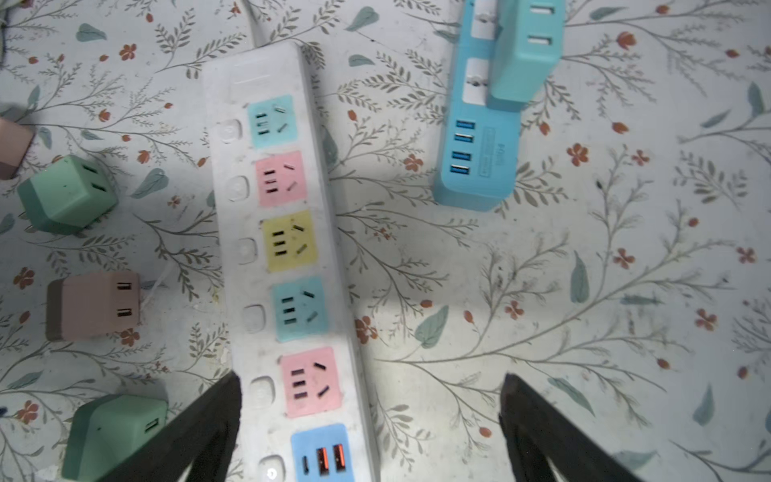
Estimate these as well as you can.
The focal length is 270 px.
Q1. Suppose the image is a map with north at the bottom. Is the teal strip at (475,167) north of the teal adapter at (525,54)?
A: no B: yes
A1. B

Q2. If the items were listed from top to bottom as they appear in the image, would the teal adapter at (525,54) come before the white power strip at (287,250)?
A: no B: yes
A2. B

Q3. If a robot mixed up left and right and fetched what it thought was the left one of the white power strip at (287,250) and the teal adapter at (525,54) in this image, which would it bring, the teal adapter at (525,54) or the white power strip at (287,250)?
A: the white power strip B: the teal adapter
A3. B

Q4. If the image's left-right axis were kept as is, which side of the teal strip at (475,167) would the white power strip at (287,250) be on: right or left?
A: right B: left
A4. B

Q5. With the picture turned half a revolution, where would the gripper lie relative to the teal strip at (475,167), right or left?
A: right B: left
A5. A

